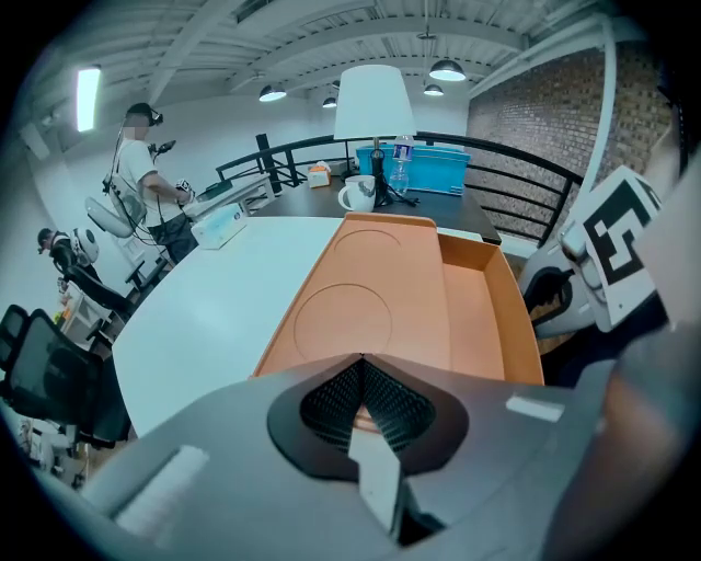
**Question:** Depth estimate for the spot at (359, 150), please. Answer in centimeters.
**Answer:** 52.6

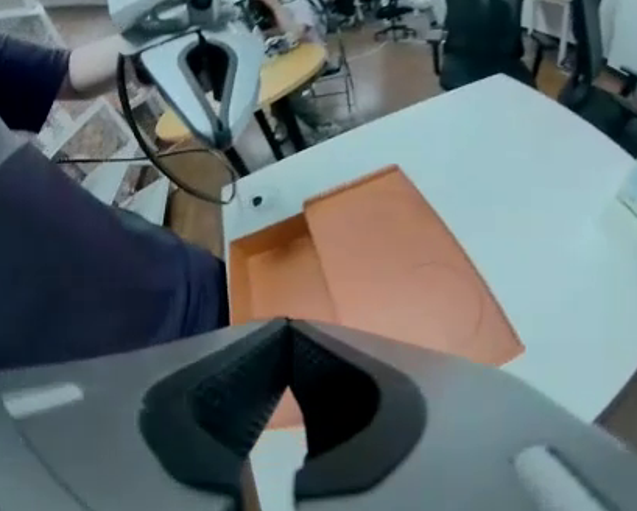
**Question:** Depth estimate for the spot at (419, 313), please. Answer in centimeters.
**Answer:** 20.8

